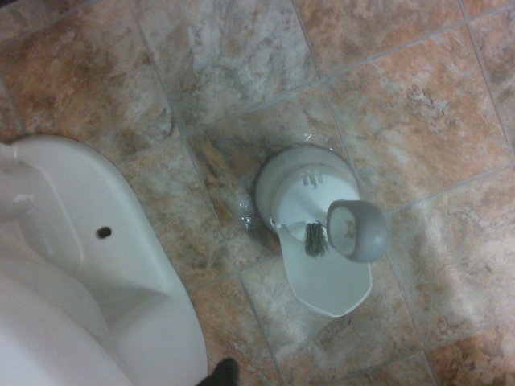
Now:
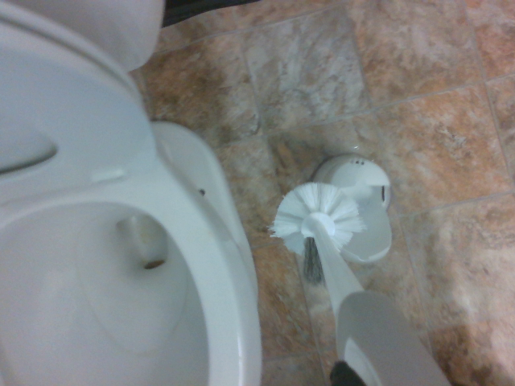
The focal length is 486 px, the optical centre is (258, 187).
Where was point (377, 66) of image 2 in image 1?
[324, 18]
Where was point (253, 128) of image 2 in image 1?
[166, 128]
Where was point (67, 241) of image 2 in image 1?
out of view
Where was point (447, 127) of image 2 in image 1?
[422, 90]
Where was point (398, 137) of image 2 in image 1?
[361, 113]
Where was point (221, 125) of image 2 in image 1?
[121, 130]
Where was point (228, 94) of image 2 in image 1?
[122, 85]
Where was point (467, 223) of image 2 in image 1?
[461, 214]
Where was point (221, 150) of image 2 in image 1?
[126, 165]
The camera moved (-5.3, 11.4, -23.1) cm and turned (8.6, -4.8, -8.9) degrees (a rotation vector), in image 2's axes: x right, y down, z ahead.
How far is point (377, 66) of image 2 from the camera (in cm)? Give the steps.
Same point in image 1: (324, 18)
Lens distortion: small
With the camera's turn undone = (324, 18) rotated by (-8.6, 4.8, 8.9) degrees = (382, 109)
Parallax in y = 109 − 66 = 43 px
Pixels from centre = 109 − 187 = -78 px
Depth = (focal length × move down − pixels from centre × move ahead) ÷ parallax = (486 × 11.4 − (-78) × (-23.1)) ÷ 43 = (5540.4 − 1801.8) ÷ 43 = 3738.6 ÷ 43 = 86.9 cm
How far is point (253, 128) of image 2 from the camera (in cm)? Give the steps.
Same point in image 1: (166, 128)
Lens distortion: small
With the camera's turn undone = (166, 128) rotated by (-8.6, 4.8, 8.9) degrees = (213, 191)
Parallax in y = 191 − 128 = 63 px
Pixels from centre = 191 − 187 = 4 px
Depth = (focal length × move down − pixels from centre × move ahead) ÷ parallax = (486 × 11.4 − 4 × (-23.1)) ÷ 63 = (5540.4 − (-92.4)) ÷ 63 = 5632.8 ÷ 63 = 89.4 cm
